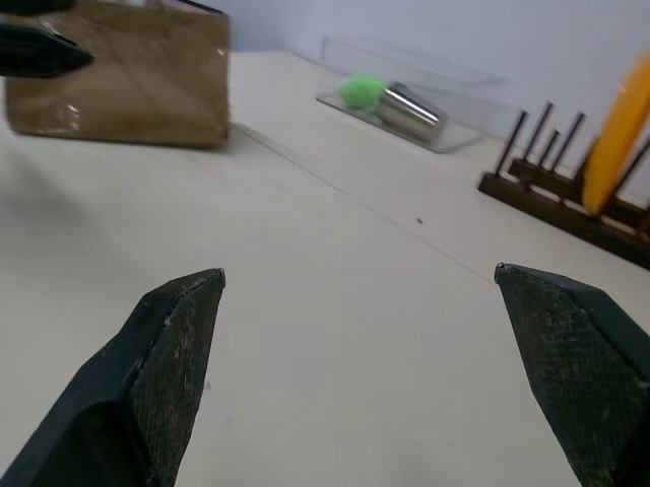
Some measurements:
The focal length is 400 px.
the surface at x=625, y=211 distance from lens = 44.0 centimeters
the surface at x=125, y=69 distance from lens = 36.8 centimeters
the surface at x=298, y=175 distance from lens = 40.3 centimeters
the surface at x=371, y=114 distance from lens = 59.3 centimeters
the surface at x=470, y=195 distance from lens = 44.4 centimeters
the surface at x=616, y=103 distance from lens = 34.8 centimeters
